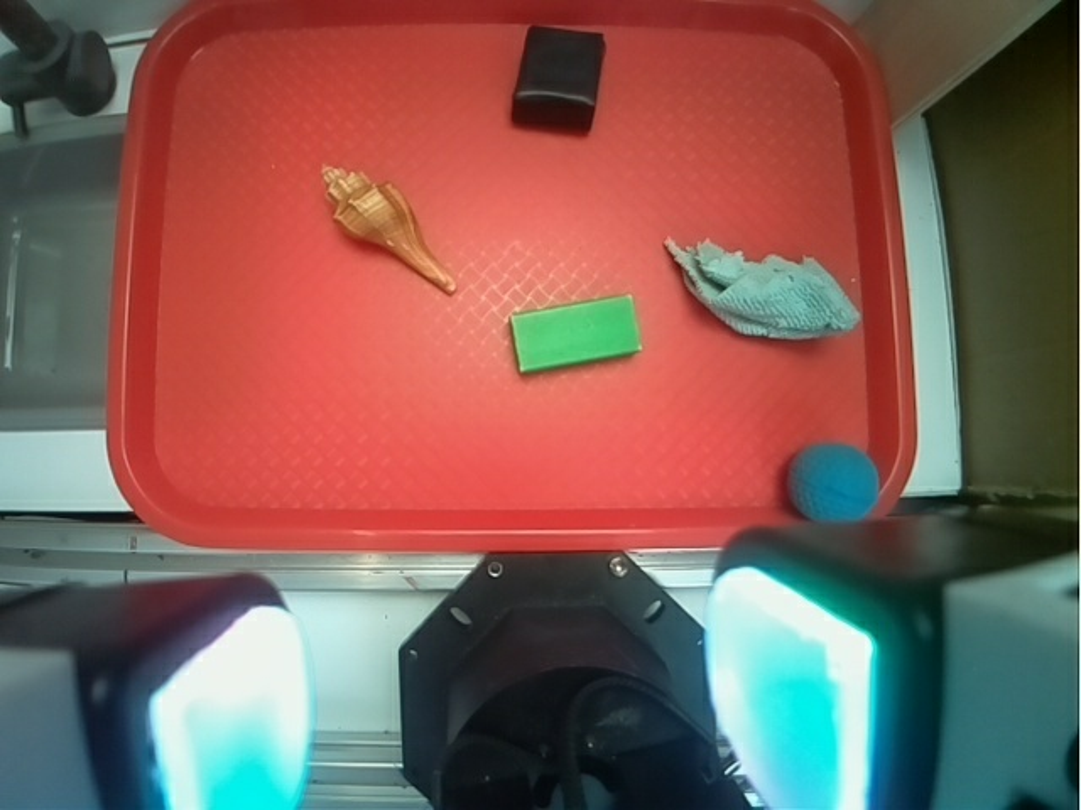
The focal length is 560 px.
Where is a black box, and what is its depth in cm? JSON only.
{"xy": [558, 76], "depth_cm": 28.3}
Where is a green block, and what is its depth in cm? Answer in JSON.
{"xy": [578, 333], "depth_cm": 27.8}
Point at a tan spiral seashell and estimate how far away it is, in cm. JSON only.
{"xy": [384, 225], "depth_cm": 27.4}
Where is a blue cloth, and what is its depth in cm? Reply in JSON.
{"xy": [767, 291], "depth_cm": 26.7}
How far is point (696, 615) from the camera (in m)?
0.28
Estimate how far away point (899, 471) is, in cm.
27.5
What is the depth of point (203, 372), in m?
0.29
